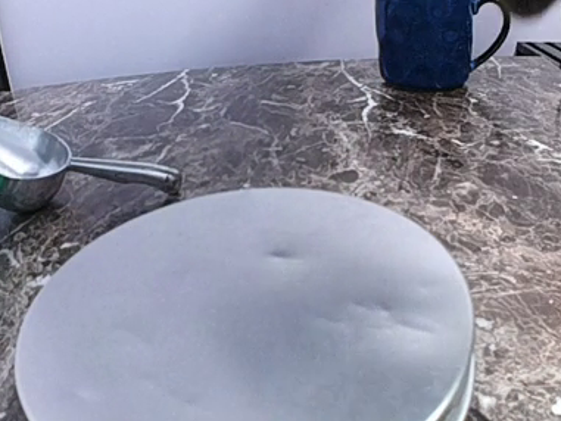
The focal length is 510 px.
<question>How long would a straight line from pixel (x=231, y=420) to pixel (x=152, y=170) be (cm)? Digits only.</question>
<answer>22</answer>
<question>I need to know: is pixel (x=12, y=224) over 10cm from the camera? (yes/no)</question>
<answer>yes</answer>
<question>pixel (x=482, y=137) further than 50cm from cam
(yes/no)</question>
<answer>no</answer>
